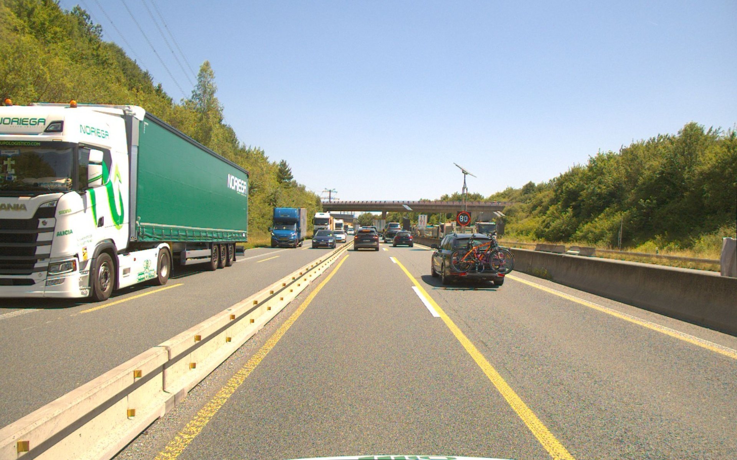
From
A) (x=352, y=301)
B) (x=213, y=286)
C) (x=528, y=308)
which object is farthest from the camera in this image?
(x=213, y=286)

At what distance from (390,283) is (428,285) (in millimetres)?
1138

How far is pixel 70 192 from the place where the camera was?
12.3m

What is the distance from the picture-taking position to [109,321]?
32.9 ft

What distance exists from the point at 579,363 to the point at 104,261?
1005 centimetres

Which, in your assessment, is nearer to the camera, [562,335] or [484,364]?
[484,364]

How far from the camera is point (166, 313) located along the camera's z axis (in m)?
11.1

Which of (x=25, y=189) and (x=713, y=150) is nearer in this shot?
(x=25, y=189)

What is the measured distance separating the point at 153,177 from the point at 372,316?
7.45 metres

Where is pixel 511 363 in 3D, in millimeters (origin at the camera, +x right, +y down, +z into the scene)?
(1622, 1542, 7322)

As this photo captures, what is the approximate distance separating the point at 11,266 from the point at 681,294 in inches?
526

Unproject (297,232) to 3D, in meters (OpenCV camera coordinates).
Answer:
(-6.30, 0.50, 50.88)

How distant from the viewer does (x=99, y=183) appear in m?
12.7

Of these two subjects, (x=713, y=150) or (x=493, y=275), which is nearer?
(x=493, y=275)

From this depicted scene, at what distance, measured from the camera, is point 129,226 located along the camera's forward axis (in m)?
14.0

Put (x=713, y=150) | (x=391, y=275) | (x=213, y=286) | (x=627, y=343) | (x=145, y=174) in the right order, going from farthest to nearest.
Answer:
1. (x=713, y=150)
2. (x=391, y=275)
3. (x=213, y=286)
4. (x=145, y=174)
5. (x=627, y=343)

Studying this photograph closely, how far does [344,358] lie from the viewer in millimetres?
7468

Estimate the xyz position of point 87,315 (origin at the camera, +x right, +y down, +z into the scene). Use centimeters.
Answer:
(-495, 147, 1069)

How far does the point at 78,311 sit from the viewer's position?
11.3m

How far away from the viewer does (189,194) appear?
1859 centimetres

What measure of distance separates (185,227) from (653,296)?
12497 mm

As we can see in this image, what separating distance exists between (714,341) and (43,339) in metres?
9.42

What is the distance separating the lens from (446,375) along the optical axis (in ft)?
21.9
